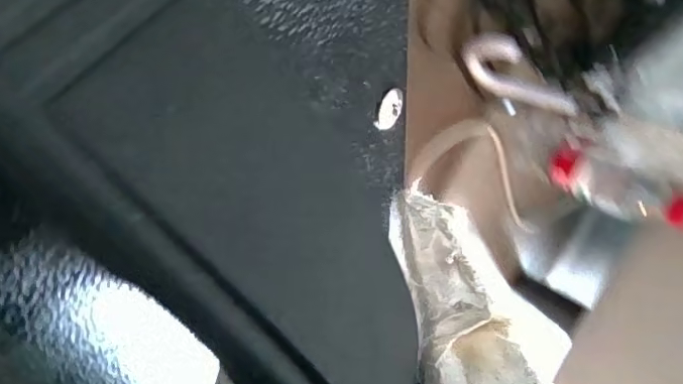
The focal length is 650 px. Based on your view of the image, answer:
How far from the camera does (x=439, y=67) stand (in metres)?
0.671

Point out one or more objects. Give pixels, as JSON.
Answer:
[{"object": "case", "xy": [221, 124]}]

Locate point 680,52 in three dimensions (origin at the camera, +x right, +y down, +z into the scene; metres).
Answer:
(0.291, -0.119, 0.586)

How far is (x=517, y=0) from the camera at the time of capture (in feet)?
2.255

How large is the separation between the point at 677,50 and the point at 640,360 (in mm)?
361

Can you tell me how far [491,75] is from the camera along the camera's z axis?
698 millimetres

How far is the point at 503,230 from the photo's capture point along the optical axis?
0.871 meters

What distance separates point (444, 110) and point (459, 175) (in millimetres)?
94

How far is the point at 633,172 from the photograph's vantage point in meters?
0.711

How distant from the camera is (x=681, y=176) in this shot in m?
0.624

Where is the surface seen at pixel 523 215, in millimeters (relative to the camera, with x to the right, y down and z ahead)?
(239, 33, 876)

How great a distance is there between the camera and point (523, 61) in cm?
71.1

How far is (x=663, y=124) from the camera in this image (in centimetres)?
60.3
